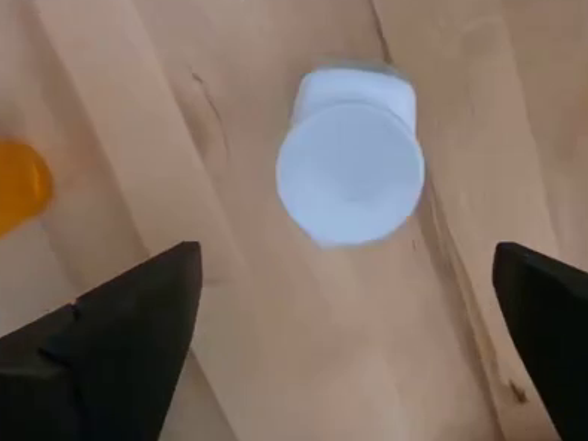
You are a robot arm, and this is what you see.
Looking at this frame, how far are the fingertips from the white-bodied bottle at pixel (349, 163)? 1.1 inches
